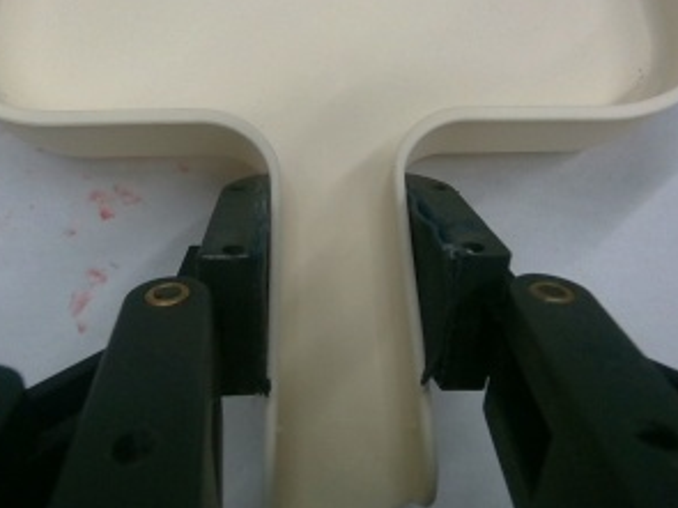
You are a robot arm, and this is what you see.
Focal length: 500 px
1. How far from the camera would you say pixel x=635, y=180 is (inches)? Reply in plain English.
Looking through the camera, pixel x=635, y=180 is about 5.0 inches away.
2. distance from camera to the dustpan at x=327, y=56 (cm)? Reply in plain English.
The dustpan at x=327, y=56 is at a depth of 12.2 centimeters.
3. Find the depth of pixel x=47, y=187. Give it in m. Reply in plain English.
The camera is separated from pixel x=47, y=187 by 0.118 meters.
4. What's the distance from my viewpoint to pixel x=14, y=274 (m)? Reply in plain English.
Pixel x=14, y=274 sits 0.113 meters from the camera.
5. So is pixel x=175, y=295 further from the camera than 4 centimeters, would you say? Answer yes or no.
yes
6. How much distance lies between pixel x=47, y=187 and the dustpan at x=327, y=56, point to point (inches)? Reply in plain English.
As the crow flies, pixel x=47, y=187 to the dustpan at x=327, y=56 is 3.0 inches.
